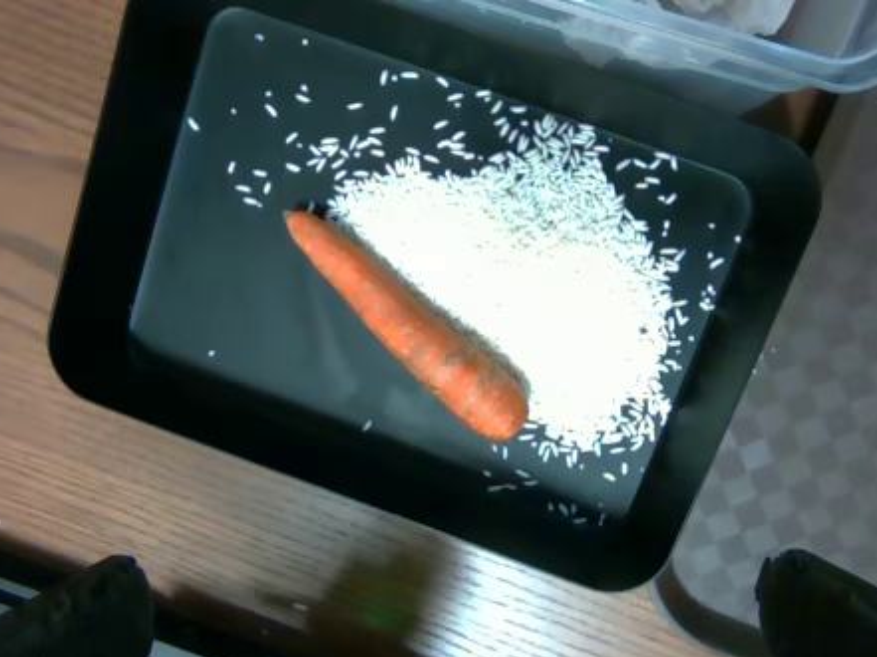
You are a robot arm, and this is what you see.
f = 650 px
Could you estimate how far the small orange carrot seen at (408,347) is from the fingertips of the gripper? Around 18.1 cm, I'd say.
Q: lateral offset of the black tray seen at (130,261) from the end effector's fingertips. That's 14.4 cm left.
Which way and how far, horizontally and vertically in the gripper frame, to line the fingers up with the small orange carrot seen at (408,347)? The gripper should go 1.7 cm left and 4.2 cm down.
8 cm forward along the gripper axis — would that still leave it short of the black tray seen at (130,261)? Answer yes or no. Yes.
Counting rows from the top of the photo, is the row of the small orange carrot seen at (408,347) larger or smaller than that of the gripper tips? The row number is smaller for the small orange carrot seen at (408,347).
